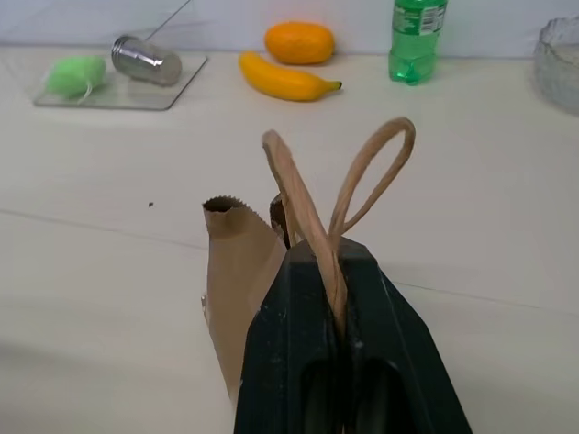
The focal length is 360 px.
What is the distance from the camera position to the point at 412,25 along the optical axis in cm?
45.1

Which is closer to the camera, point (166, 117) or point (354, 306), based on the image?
point (354, 306)

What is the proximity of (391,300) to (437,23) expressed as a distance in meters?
0.495

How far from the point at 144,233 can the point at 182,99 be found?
25.5 cm

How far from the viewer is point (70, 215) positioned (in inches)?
15.41

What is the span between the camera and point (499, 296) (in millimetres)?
283

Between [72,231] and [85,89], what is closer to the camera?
[72,231]

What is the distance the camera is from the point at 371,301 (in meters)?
0.064

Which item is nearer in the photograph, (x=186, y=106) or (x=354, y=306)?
(x=354, y=306)

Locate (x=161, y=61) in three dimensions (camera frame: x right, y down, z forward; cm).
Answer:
(-19.0, -23.2, 53.1)

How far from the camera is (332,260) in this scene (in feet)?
0.232

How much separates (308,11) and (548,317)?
0.502 metres

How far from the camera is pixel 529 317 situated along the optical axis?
0.270 meters

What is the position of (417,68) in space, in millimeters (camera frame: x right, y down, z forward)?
(175, -203, 492)

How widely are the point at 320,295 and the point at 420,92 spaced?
1.623 feet

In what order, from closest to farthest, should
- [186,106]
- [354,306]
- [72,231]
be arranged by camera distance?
[354,306] → [72,231] → [186,106]

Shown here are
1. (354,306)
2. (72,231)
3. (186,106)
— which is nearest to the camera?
(354,306)

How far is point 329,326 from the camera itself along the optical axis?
61 mm

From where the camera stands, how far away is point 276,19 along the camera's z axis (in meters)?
0.565

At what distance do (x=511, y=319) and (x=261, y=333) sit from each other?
0.277 meters

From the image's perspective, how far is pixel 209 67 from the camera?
0.592 meters

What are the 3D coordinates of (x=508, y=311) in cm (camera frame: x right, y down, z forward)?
(16.7, 7.2, 27.5)
